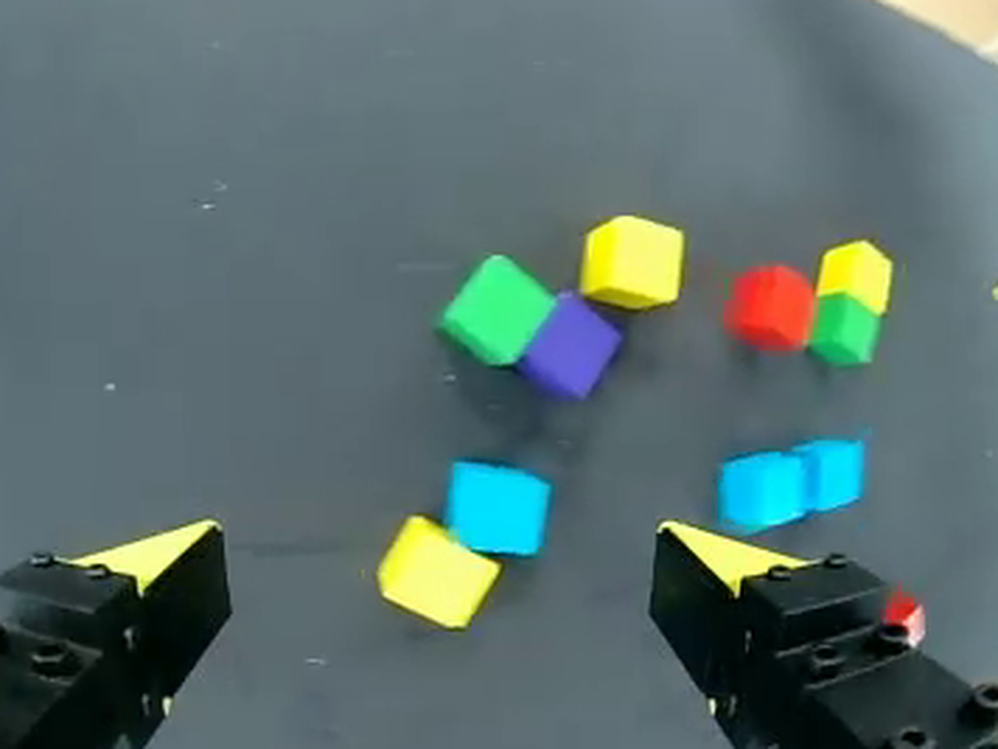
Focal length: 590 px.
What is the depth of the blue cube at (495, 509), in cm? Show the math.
Physical size ≈ 3.9 cm
Edges: (446, 502), (548, 518)
Apparent size = sqrt((548 - 446)^2 + (518 - 502)^2) = 103 px
Depth = focal length * physical size / apparent size = 590 * 3.9 / 103 = 22.3 cm
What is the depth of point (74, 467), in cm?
20.7
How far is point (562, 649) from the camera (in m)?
0.24
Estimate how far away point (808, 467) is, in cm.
25.8
